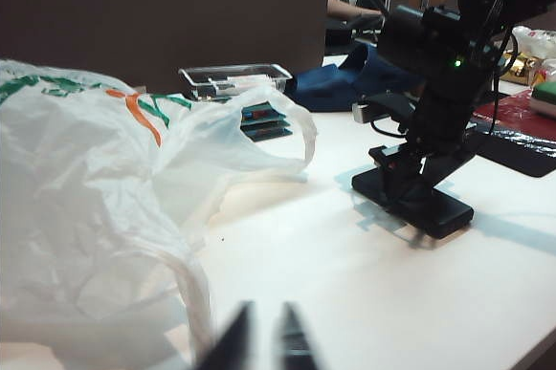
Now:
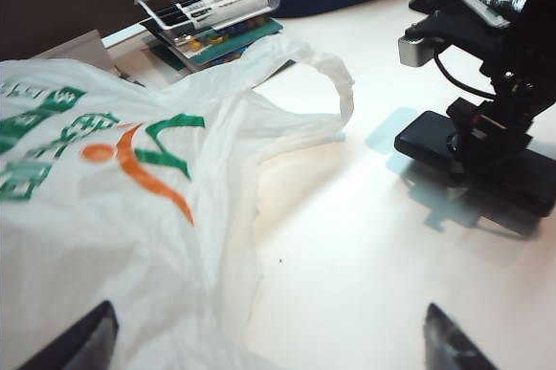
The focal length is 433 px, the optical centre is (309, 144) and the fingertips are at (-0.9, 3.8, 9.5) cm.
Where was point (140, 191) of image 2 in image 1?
[131, 119]
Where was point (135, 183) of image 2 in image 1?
[131, 114]
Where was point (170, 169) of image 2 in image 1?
[157, 118]
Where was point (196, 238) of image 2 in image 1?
[158, 153]
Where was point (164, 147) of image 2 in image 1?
[157, 106]
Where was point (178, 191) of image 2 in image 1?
[157, 129]
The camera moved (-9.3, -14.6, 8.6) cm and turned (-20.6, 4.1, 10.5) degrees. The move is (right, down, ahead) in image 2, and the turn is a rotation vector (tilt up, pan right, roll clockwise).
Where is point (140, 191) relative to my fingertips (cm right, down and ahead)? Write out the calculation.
Match in image 1: (131, 119)
Lens distortion: small
Without the rotation = (131, 119) rotated by (20.6, -4.1, -10.5) degrees = (61, -9)
Disparity in y = -9 - 191 = -200 px
Pixels from centre = -9 - 144 = -153 px
Depth = (focal length * move down - pixels from centre * move ahead) / disparity = (433 * (-14.6) - (-153) * 8.6) / (-200) = (-6321.8 - (-1315.8)) / (-200) = -5006 / (-200) = 25.0 cm
Right of the camera = (x - centre x) * depth / focal length = (140 - 309) * 25.0 / 433 = -9.8 cm
Down from the camera = (y - centre y) * depth / focal length = (191 - 144) * 25.0 / 433 = 2.7 cm
From the fingertips = (right, down, depth) - fingertips = (-9.8, 2.7, 25.0) - (-0.9, 3.8, 9.5) = (-8.9, -1.1, 15.5) cm
Between the fingers? no
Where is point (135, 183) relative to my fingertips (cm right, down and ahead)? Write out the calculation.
Match in image 1: (131, 114)
Lens distortion: small
Without the rotation = (131, 114) rotated by (20.6, -4.1, -10.5) degrees = (59, -15)
Disparity in y = -15 - 183 = -198 px
Pixels from centre = -15 - 144 = -159 px
Depth = (focal length * move down - pixels from centre * move ahead) / disparity = (433 * (-14.6) - (-159) * 8.6) / (-198) = (-6321.8 - (-1367.4)) / (-198) = -4954.4 / (-198) = 25.0 cm
Right of the camera = (x - centre x) * depth / focal length = (135 - 309) * 25.0 / 433 = -10.0 cm
Down from the camera = (y - centre y) * depth / focal length = (183 - 144) * 25.0 / 433 = 2.3 cm
From the fingertips = (right, down, depth) - fingertips = (-10.0, 2.3, 25.0) - (-0.9, 3.8, 9.5) = (-9.1, -1.5, 15.5) cm
Between the fingers? no
